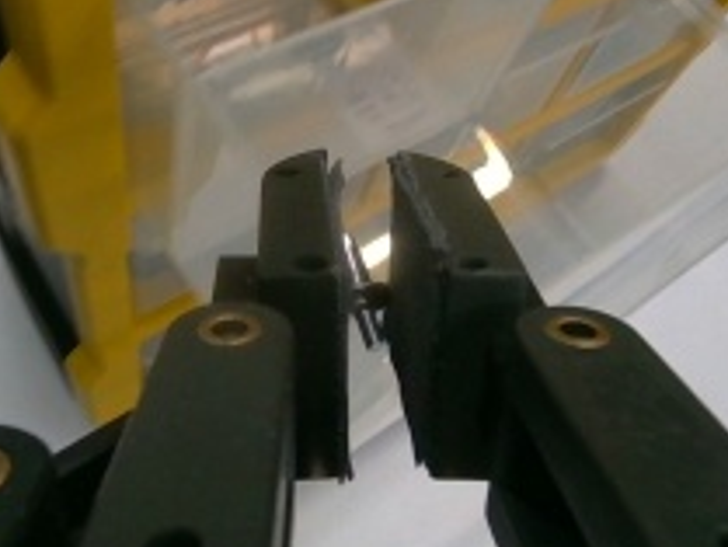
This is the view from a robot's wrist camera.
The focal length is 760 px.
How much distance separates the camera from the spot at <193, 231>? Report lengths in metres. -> 0.176 metres
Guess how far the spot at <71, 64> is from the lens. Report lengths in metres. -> 0.145 metres
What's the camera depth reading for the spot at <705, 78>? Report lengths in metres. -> 0.188 metres
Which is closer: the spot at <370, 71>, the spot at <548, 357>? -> the spot at <548, 357>
